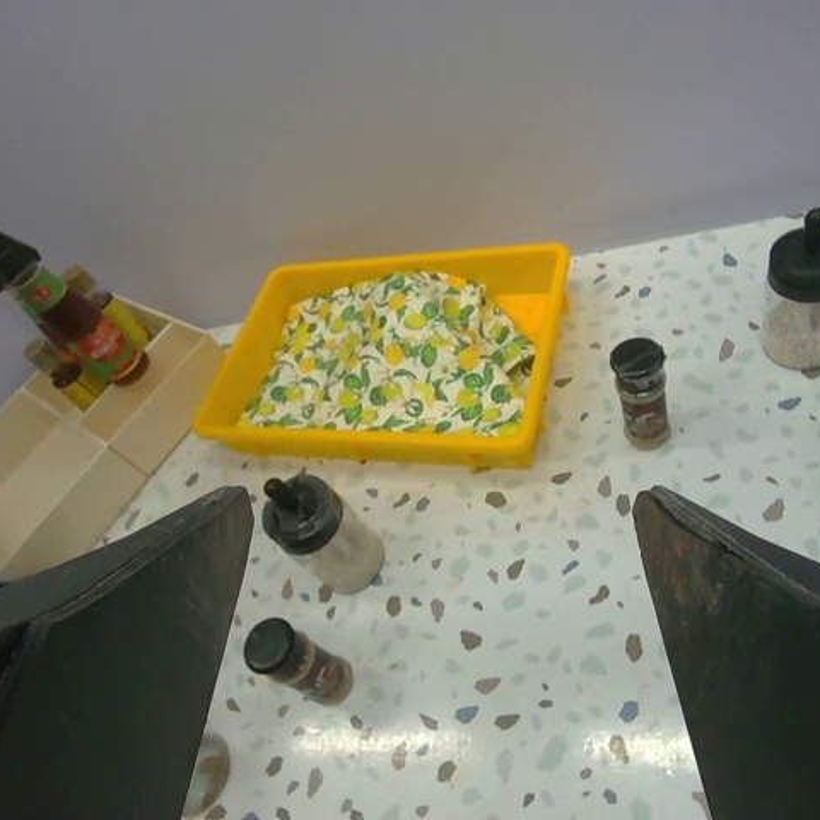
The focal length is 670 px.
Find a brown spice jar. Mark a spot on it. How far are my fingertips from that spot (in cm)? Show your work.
Where the fingertips would meet: pixel (439, 501), depth ≈ 14.9 cm
Brown spice jar: pixel (296, 660), depth ≈ 48.1 cm
Forward = object depth − fingertip depth = 48.1 − 14.9 = 33.2 cm
Right of the fingertips ≈ -10.6 cm
Down from the fingertips ≈ 15.4 cm
Total distance = √(forward² + right² + down²) = √(33.2² + (-10.6)² + 15.4²) = 38.1 cm
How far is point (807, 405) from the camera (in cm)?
56.4
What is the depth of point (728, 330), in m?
0.63
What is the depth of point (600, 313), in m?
0.69
